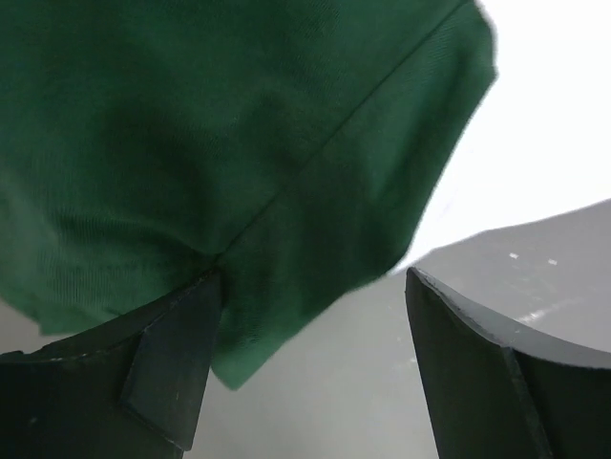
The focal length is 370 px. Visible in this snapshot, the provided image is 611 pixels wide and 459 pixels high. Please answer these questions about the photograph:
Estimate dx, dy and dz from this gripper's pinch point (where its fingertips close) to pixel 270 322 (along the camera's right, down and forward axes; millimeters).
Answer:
(-17, 19, 5)

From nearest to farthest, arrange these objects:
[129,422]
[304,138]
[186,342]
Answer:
[129,422]
[186,342]
[304,138]

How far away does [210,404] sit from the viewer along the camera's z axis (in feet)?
0.669

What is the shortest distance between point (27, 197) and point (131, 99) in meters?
0.048

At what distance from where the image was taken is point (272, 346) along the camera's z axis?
0.537ft

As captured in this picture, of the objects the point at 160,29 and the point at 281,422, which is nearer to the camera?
the point at 160,29

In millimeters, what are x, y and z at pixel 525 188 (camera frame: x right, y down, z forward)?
(92, -18, 158)

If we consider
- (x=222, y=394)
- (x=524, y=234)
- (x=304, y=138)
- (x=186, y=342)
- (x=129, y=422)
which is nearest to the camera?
(x=129, y=422)

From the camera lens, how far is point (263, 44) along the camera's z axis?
0.114 m

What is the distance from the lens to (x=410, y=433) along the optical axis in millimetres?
226

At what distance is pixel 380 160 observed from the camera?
0.435ft

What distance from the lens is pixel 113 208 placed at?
0.408 ft

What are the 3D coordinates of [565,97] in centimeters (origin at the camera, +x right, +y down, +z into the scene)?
(9.7, -5.1, 14.1)

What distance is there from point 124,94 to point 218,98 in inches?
1.14

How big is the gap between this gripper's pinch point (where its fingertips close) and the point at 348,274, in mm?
15

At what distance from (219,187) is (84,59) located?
0.055 m

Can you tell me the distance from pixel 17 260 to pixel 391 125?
148 millimetres

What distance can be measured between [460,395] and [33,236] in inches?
5.73

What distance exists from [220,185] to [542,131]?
0.127 meters

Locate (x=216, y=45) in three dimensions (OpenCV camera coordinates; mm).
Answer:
(-29, -57, 114)

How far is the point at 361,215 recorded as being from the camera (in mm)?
141

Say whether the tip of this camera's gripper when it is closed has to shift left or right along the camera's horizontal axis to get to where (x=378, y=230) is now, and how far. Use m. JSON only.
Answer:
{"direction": "right", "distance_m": 0.025}

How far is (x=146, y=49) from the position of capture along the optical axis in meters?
0.112

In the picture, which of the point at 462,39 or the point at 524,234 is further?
the point at 524,234

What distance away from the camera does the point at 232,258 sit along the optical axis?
5.71 inches

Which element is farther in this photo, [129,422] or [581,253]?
[581,253]

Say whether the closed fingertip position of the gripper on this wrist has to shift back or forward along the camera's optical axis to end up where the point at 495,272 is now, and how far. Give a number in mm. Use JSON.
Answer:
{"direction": "forward", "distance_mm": 27}
